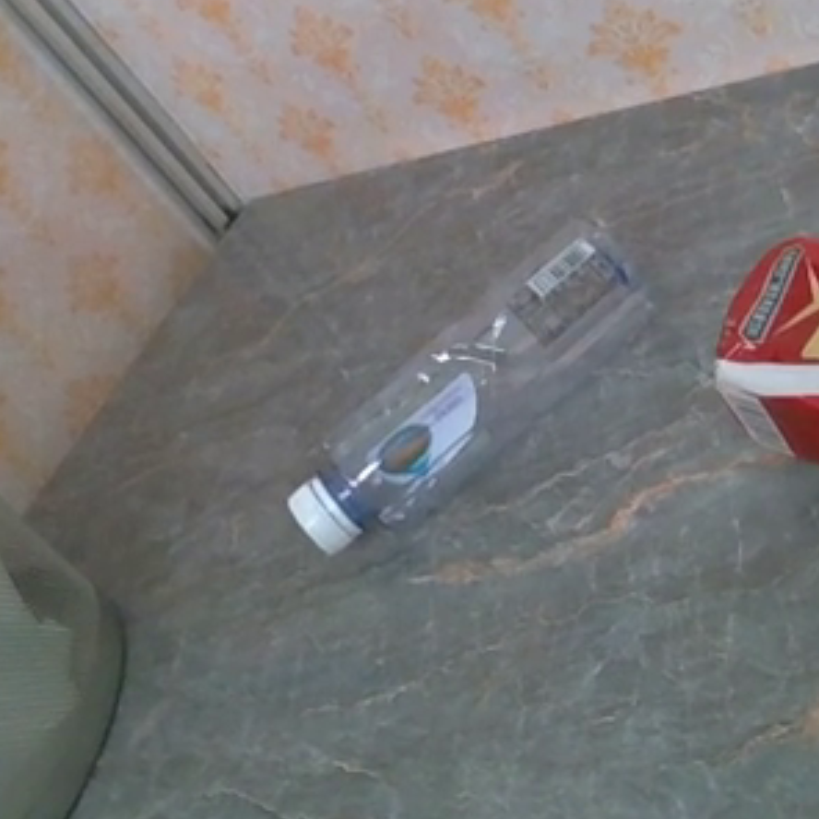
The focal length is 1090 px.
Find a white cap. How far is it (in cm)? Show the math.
Location: (316, 513)
Opposite edges: (300, 490), (345, 546)
Size in the image = √((345 - 300)² + (546 - 490)²) = 72 px
Real size ≈ 3.1 cm
Distance = focal length × real size / size in the image = 1090 × 3.1 / 72 = 46.9 cm
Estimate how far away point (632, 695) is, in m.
0.356
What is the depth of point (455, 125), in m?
0.729
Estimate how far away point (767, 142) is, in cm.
53.3
